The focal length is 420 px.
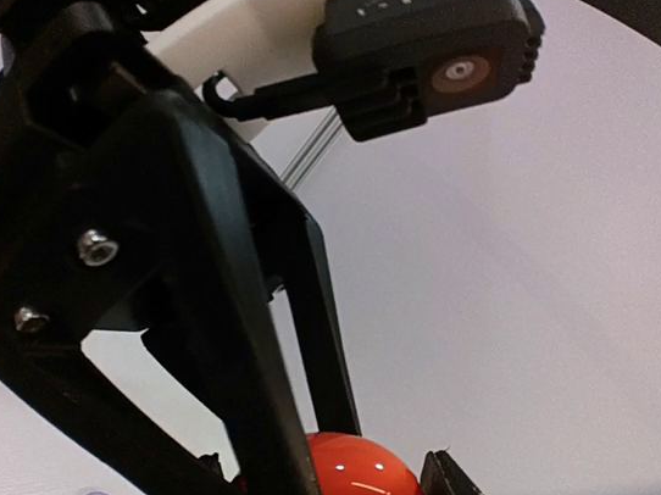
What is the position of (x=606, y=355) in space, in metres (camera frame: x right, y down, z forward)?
(0.392, 0.149, 0.486)

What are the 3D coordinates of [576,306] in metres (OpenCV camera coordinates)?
(0.351, 0.082, 0.520)

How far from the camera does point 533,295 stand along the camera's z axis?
21.85 inches

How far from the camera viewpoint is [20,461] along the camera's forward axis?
0.344 m

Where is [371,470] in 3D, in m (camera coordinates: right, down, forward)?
(0.009, 0.046, 0.077)

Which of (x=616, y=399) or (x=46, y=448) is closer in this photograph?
(x=46, y=448)

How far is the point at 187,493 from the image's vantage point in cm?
6.0

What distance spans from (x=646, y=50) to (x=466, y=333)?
1.789 feet

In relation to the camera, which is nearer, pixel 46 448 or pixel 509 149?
pixel 46 448

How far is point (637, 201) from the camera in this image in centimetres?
48.3

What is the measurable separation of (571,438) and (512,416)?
99 mm

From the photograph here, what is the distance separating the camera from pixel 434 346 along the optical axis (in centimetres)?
62.5

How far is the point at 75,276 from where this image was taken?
0.059 m

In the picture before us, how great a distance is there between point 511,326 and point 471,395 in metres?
0.123

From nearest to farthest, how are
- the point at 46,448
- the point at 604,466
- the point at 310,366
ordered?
the point at 310,366
the point at 46,448
the point at 604,466

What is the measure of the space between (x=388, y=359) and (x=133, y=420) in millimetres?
631

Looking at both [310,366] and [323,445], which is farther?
[310,366]

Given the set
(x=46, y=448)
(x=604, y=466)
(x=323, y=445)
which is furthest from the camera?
(x=604, y=466)

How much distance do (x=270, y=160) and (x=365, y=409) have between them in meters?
0.473

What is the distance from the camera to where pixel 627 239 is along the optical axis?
0.488 meters

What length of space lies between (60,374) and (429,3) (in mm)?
99

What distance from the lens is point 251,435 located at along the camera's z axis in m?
0.054

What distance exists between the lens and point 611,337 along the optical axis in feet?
1.596
